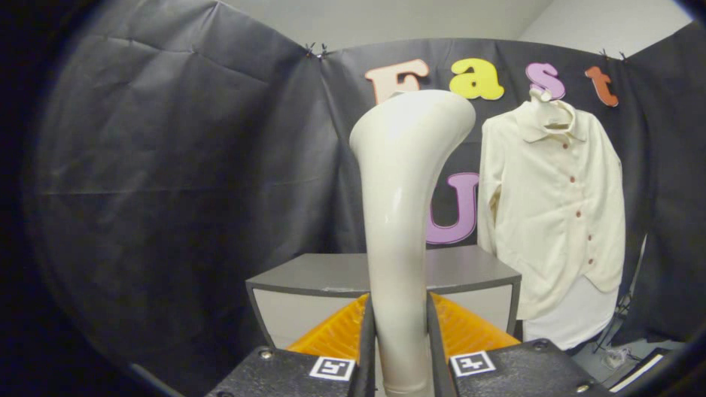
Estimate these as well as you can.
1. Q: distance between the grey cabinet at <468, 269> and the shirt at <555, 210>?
27.4 centimetres
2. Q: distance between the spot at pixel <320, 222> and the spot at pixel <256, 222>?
21.6 centimetres
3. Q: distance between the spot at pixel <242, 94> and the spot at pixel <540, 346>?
78.0 centimetres
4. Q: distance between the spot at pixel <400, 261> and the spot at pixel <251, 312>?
65.3 centimetres
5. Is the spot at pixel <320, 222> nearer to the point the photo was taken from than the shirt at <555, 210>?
no
